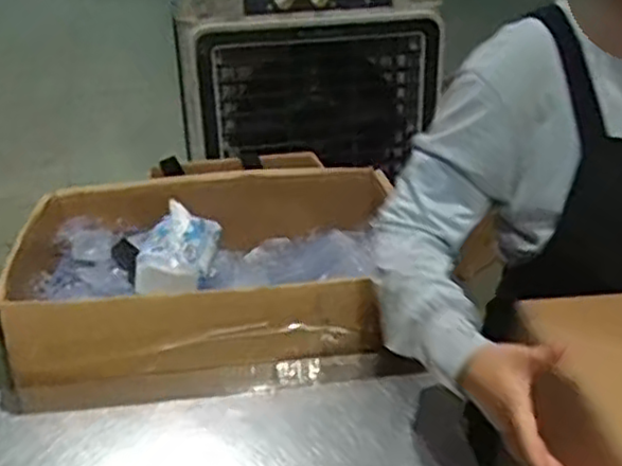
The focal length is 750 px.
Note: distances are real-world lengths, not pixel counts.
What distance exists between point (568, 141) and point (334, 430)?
39.6 cm

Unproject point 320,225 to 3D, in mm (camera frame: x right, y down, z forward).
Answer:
(16, -13, 1256)

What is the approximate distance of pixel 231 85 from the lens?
179.7cm

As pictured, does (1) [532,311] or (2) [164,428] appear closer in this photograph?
(1) [532,311]

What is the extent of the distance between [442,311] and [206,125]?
126.0 cm

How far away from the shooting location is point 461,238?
799 mm

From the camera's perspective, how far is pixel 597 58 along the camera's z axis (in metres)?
0.734

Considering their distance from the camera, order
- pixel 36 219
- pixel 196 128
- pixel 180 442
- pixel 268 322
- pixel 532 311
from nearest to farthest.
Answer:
pixel 532 311, pixel 180 442, pixel 268 322, pixel 36 219, pixel 196 128

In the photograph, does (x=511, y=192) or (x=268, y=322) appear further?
(x=268, y=322)

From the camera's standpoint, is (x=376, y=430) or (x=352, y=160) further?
(x=352, y=160)

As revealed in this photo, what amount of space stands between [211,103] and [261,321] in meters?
1.026

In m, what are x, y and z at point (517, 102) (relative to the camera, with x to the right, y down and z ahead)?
(0.211, -0.134, 0.758)

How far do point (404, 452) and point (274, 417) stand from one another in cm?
14.9

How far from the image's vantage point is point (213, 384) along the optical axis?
0.940 m

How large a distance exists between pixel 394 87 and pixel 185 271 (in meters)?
1.029

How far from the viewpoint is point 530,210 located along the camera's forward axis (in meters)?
0.787

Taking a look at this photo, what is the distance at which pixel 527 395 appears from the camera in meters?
0.632

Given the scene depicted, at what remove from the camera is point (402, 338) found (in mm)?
751

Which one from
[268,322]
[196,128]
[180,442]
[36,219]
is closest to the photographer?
[180,442]

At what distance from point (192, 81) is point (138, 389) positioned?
1.044 metres

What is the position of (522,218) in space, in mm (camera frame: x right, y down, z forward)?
(229, -15, 799)

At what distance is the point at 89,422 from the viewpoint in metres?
0.837

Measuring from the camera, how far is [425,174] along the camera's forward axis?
81.3cm
